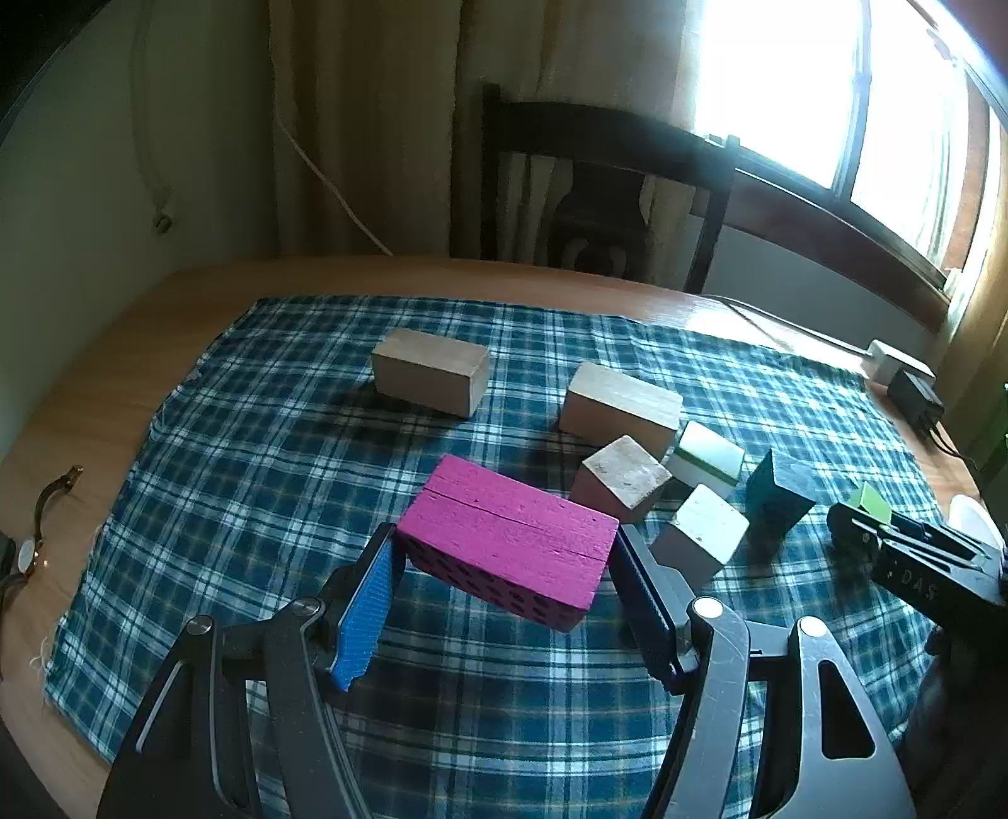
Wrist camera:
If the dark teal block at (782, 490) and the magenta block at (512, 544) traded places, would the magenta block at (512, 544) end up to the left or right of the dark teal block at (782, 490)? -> right
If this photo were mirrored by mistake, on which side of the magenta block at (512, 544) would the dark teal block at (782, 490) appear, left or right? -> left
